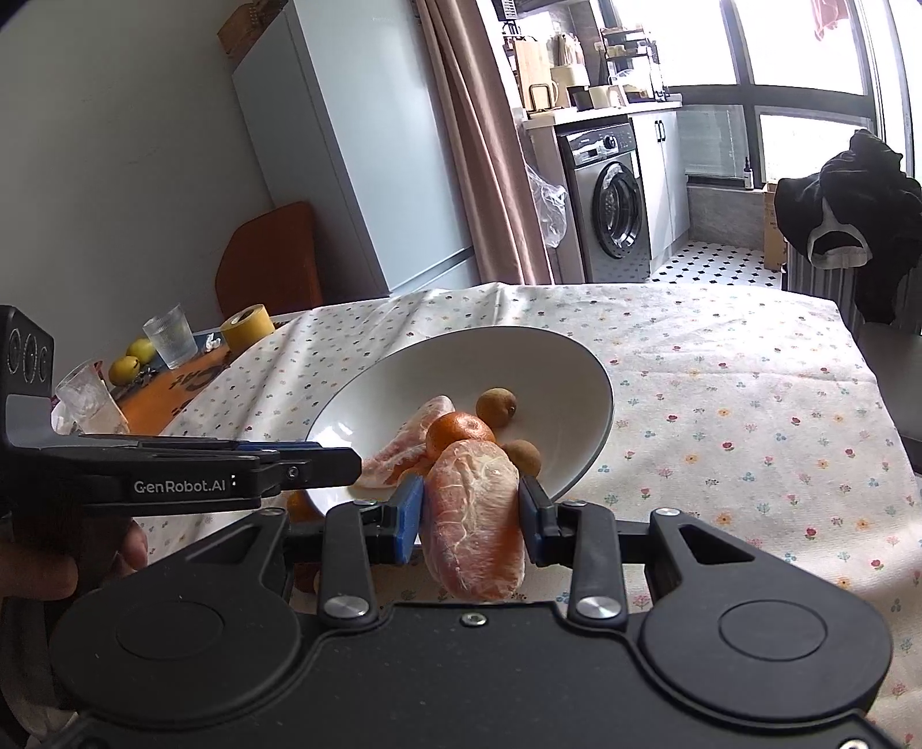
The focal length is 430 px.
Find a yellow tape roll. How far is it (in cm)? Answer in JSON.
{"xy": [251, 323], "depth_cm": 56.9}
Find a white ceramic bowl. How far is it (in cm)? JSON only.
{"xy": [562, 386], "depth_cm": 29.2}
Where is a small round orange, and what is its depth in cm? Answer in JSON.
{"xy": [459, 425], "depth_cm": 25.4}
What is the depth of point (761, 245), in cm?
204.0
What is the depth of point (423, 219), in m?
1.122
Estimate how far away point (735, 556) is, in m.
0.066
